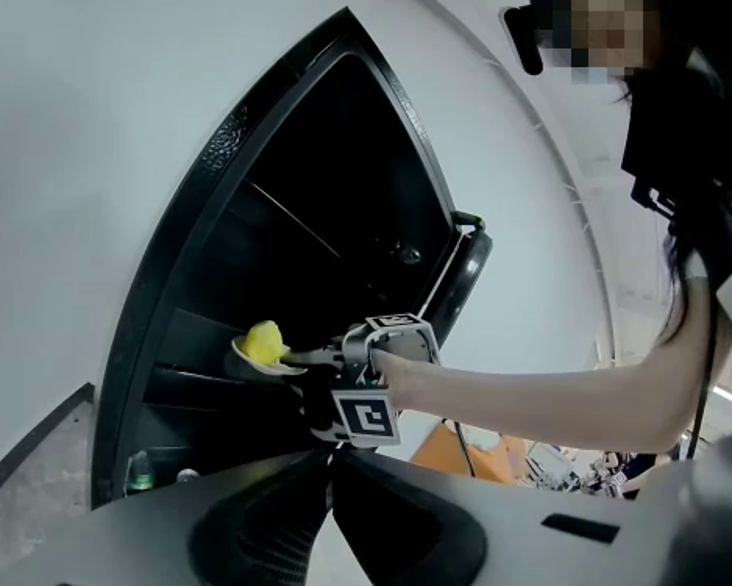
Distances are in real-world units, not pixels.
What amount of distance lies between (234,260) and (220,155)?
0.328m

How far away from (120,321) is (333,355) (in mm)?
213

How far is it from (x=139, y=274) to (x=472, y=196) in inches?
55.41

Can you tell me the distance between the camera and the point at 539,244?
1.589 m

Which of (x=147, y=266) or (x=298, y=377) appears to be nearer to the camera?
(x=147, y=266)

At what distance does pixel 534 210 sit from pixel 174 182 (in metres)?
1.969

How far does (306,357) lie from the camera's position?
0.287 meters

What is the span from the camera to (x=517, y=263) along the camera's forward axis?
1478 millimetres

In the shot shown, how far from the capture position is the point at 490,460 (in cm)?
121.1

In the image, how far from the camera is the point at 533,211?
1.511 m

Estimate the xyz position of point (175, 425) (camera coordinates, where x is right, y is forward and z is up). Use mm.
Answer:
(-456, 399, -311)

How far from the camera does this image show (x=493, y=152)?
1.273m

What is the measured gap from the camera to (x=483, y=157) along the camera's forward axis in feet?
4.049

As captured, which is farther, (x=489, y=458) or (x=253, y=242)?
(x=489, y=458)

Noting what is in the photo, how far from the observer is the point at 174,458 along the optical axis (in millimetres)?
397

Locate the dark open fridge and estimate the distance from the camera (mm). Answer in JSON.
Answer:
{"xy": [186, 246], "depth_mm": 133}

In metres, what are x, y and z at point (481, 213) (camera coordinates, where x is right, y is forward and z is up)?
(0.637, 1.265, 0.447)

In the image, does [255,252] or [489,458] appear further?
[489,458]
